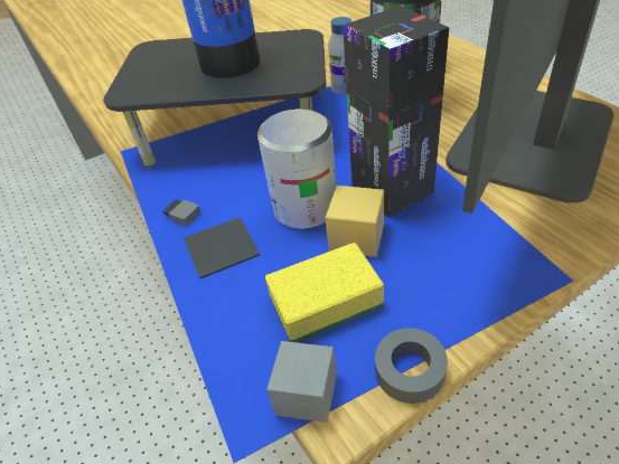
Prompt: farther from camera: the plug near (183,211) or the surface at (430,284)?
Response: plug near (183,211)

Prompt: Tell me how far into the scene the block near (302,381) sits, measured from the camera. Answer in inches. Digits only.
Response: 14.6

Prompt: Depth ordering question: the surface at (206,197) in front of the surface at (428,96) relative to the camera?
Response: No.

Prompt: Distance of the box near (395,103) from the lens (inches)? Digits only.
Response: 17.8

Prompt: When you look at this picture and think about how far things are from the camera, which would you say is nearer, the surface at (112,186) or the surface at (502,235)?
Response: surface at (502,235)

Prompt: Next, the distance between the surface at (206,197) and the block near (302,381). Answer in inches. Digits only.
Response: 11.9

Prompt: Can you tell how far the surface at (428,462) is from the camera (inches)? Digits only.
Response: 43.4

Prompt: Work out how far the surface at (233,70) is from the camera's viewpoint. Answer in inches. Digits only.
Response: 24.1

